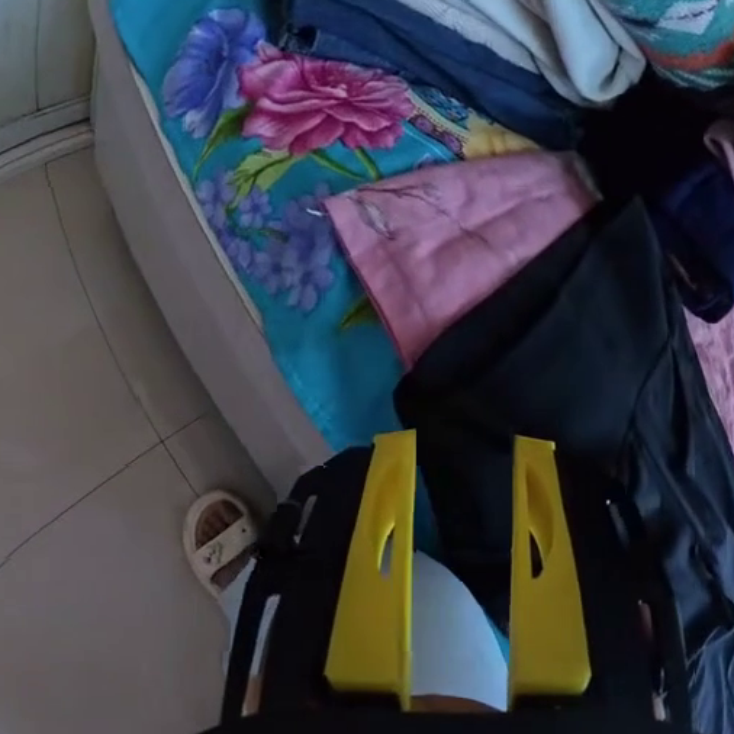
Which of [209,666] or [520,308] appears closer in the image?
[520,308]

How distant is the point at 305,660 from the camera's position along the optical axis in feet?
0.194

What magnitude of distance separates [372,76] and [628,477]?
1.092 feet

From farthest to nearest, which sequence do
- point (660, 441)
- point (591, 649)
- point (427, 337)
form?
point (660, 441)
point (427, 337)
point (591, 649)

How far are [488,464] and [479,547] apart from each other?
2.00 inches

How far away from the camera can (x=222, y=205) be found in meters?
0.242

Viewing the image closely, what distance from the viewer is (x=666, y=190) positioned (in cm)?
27.0

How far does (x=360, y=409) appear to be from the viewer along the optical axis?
0.232m

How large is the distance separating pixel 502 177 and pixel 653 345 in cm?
17.7

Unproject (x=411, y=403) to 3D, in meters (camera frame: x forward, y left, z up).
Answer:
(0.192, -0.021, -0.017)

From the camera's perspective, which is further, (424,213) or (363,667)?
(424,213)

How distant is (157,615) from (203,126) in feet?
2.052

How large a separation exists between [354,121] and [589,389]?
223mm

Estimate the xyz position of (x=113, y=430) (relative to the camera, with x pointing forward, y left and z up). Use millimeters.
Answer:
(595, 408, -83)

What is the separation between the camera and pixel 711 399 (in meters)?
0.336

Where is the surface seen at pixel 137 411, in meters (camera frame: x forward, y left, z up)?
(0.620, 0.376, -0.058)

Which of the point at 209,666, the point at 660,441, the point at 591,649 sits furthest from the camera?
the point at 209,666

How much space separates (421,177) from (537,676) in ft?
0.790

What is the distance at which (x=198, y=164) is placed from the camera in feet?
0.805

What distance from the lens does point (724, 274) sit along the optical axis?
0.887 feet

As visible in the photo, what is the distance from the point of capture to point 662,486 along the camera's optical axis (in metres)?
0.249

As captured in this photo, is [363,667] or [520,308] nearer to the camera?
[363,667]

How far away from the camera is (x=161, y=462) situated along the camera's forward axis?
610mm
